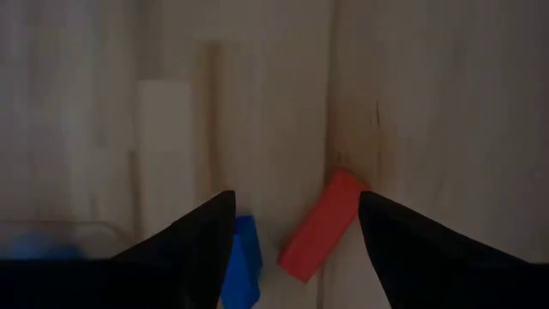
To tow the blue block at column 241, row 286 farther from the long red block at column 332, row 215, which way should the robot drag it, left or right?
left
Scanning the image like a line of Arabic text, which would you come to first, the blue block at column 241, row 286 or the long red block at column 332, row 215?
the long red block
